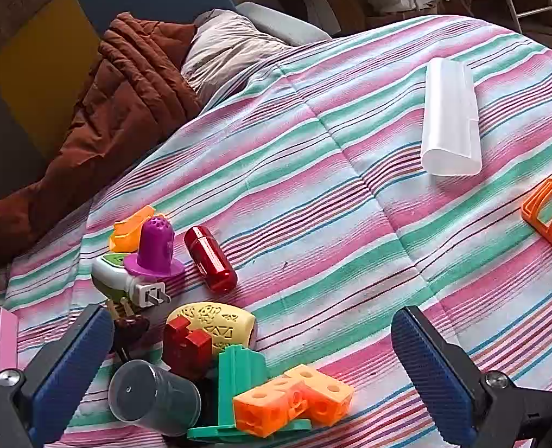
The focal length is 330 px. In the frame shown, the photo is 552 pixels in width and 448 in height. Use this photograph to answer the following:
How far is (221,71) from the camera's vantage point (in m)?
0.51

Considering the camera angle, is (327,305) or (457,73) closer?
(327,305)

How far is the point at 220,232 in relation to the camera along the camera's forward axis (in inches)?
12.21

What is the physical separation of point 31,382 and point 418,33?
1.757 ft

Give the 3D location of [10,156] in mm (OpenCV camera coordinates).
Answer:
(-875, -215, 830)

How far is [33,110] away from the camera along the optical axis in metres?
0.78

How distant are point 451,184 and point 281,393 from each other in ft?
0.67

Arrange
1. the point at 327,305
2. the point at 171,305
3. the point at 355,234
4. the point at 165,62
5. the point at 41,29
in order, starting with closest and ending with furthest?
1. the point at 327,305
2. the point at 355,234
3. the point at 171,305
4. the point at 165,62
5. the point at 41,29

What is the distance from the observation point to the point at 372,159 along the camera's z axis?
0.957ft

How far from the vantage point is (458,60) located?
331 millimetres

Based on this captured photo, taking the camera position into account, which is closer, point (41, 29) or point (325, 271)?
point (325, 271)

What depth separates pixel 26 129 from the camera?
80.2 cm

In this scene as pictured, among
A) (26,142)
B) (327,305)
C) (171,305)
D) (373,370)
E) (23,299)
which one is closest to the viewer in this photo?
(373,370)

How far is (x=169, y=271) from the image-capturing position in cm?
28.1

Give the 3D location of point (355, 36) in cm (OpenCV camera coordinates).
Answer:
(12.8, -28.7, 44.7)

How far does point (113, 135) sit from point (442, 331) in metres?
0.48

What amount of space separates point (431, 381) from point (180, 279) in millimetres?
251

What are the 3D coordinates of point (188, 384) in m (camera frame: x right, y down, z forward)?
(-0.053, 0.101, 0.186)

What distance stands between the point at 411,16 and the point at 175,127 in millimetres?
714

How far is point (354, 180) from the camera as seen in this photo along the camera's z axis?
0.946ft

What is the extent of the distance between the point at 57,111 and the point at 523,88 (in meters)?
1.09

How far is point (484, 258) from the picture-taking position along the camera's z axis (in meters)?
0.20

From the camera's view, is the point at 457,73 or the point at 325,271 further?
the point at 457,73
